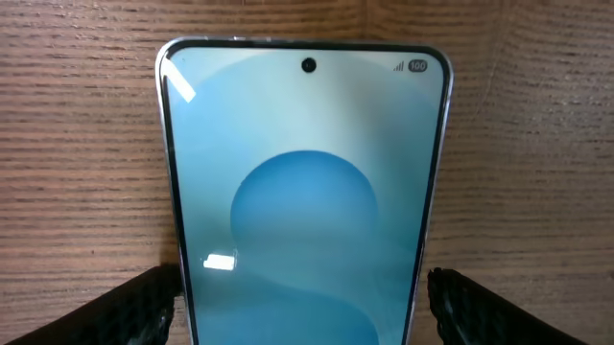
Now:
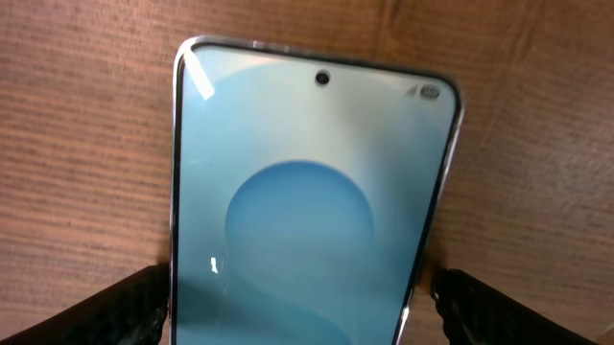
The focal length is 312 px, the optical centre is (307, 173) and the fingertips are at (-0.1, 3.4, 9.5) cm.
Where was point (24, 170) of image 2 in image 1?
[37, 208]
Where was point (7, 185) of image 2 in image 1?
[22, 226]
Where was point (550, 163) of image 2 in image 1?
[552, 104]
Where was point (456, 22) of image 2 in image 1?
out of view
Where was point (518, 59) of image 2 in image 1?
[509, 6]
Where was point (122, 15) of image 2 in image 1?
[102, 33]
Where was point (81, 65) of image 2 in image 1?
[70, 93]
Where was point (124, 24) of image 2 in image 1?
[106, 42]
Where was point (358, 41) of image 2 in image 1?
[346, 17]
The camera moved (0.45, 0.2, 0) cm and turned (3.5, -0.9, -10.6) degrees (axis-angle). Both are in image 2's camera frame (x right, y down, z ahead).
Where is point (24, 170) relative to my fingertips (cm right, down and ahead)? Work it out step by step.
Match in image 1: (37, 208)
Lens distortion: small
With the camera's turn undone = (37, 208) rotated by (-3.5, 0.9, 10.6) degrees = (41, 177)
Parallax in x = 41 − 24 = 17 px
Pixels from centre = 41 − 307 = -266 px
Depth = (focal length × move right − pixels from centre × move ahead) / parallax = (312 × 0.45 − (-266) × 0) / 17 = (140.4 − 0) / 17 = 140.4 / 17 = 8.3 cm
Right of the camera = (x − centre x) × depth / focal length = (24 − 307) × 8.3 / 312 = -7.5 cm
Down from the camera = (y − centre y) × depth / focal length = (170 − 173) × 8.3 / 312 = -0.1 cm
Offset = (right, down, depth) − fingertips = (-7.5, -0.1, 8.3) − (-0.1, 3.4, 9.5) = (-7.4, -3.5, -1.2) cm
Would closing now pinch that exact spot? no
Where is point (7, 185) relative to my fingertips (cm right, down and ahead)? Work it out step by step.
Match in image 1: (22, 226)
Lens distortion: small
With the camera's turn undone = (22, 226) rotated by (-3.5, 0.9, 10.6) degrees = (22, 192)
Parallax in x = 22 − 7 = 15 px
Pixels from centre = 22 − 307 = -285 px
Depth = (focal length × move right − pixels from centre × move ahead) / parallax = (312 × 0.45 − (-285) × 0) / 15 = (140.4 − 0) / 15 = 140.4 / 15 = 9.4 cm
Right of the camera = (x − centre x) × depth / focal length = (7 − 307) × 9.4 / 312 = -9.0 cm
Down from the camera = (y − centre y) × depth / focal length = (185 − 173) × 9.4 / 312 = 0.4 cm
Offset = (right, down, depth) − fingertips = (-9.0, 0.4, 9.4) − (-0.1, 3.4, 9.5) = (-8.9, -3.0, -0.1) cm
Would closing now pinch that exact spot? no
